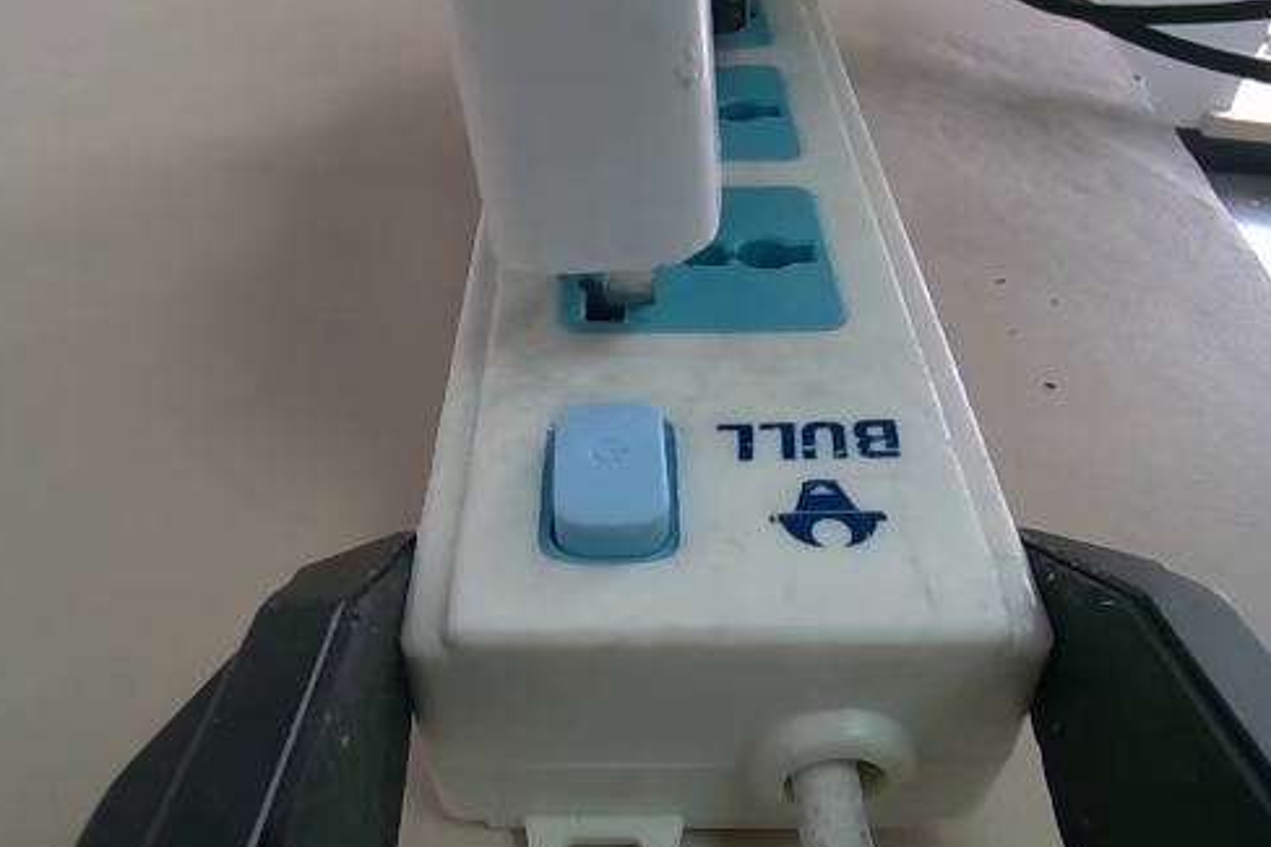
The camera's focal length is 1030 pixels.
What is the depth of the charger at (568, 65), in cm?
8.8
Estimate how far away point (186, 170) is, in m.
0.193
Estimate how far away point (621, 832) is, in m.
0.101
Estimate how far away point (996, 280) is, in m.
0.180
